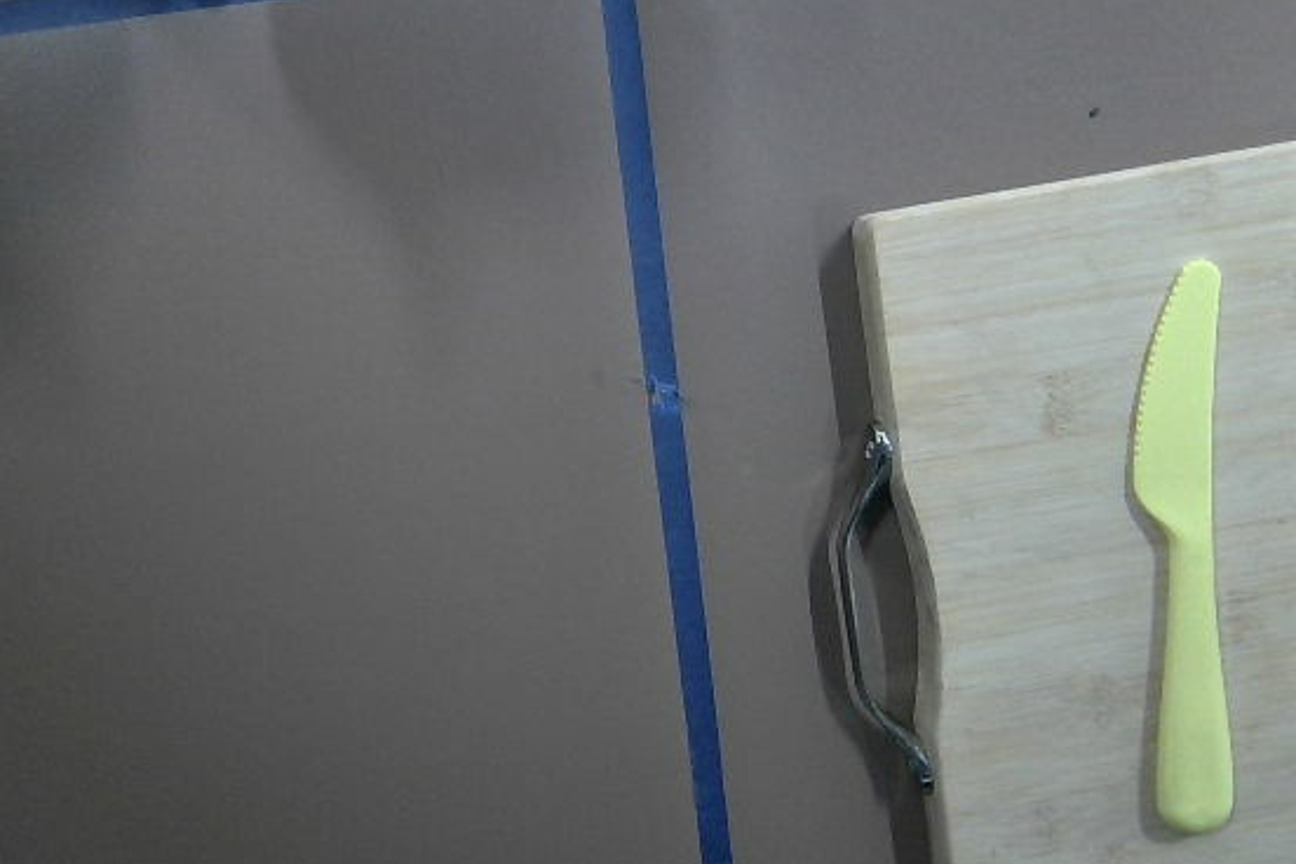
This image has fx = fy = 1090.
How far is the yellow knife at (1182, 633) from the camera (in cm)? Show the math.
Real size ≈ 16.3 cm
Edges: (1173, 288), (1188, 832)
Size in pixels = √((1188 - 1173)² + (832 - 288)²) = 544 px
Distance = focal length · real size / size in pixels = 1090 · 16.3 / 544 = 32.7 cm
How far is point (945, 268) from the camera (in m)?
0.310
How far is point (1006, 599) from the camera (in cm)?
32.0
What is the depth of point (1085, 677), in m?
0.323
